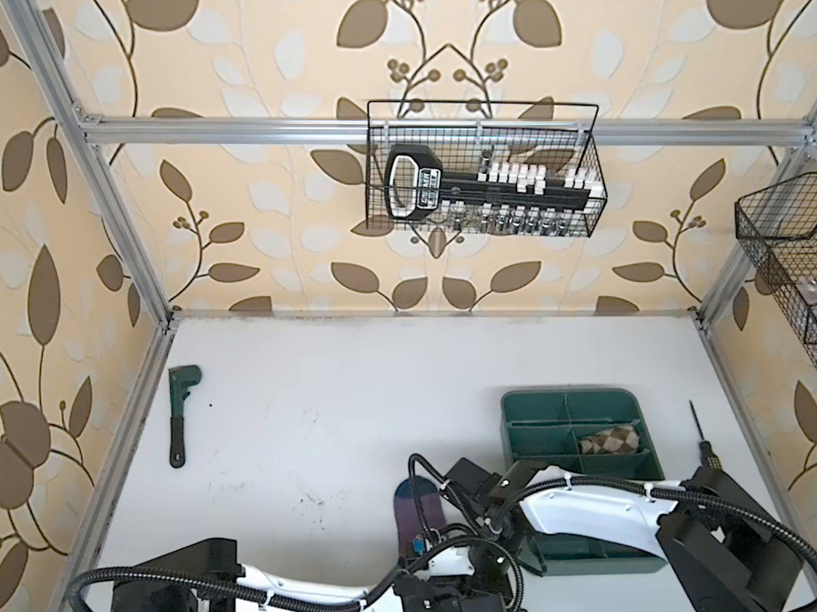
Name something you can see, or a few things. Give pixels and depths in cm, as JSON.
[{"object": "black socket set holder", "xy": [416, 186], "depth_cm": 85.1}, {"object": "green pipe wrench black handle", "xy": [179, 376], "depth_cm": 110.4}]
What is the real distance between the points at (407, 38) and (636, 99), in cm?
37.3
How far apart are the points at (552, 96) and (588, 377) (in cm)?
51.4
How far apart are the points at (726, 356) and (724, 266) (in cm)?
19.2
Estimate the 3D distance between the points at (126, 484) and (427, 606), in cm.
64.9
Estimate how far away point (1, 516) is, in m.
0.784
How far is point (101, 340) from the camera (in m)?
1.043
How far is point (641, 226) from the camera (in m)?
1.091
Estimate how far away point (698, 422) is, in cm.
104.3
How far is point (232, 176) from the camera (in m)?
1.012
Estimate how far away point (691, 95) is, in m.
0.906
